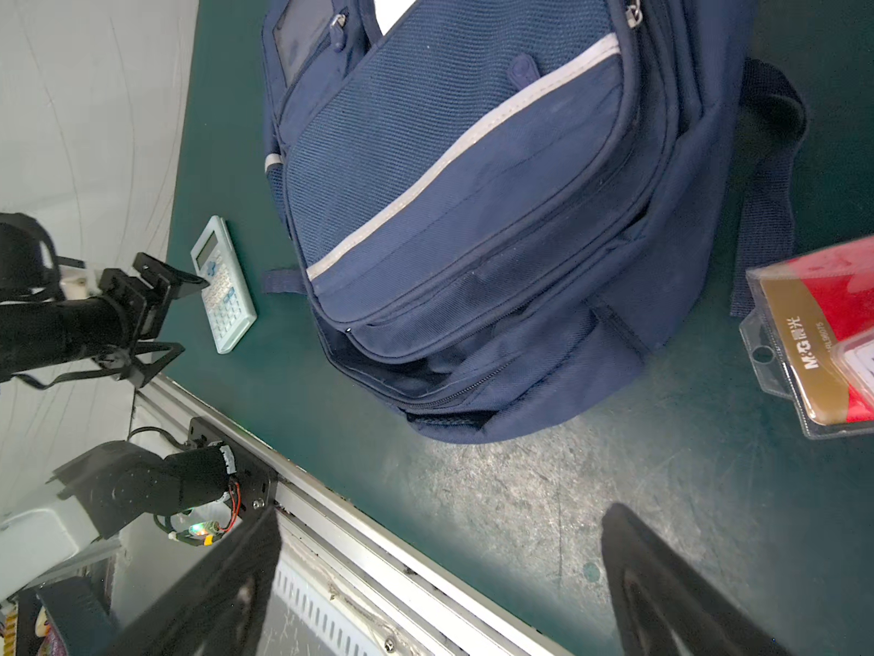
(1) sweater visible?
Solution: no
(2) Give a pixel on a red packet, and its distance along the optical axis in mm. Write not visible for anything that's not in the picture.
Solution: column 851, row 329, 180 mm
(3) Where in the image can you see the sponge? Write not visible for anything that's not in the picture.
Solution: not visible
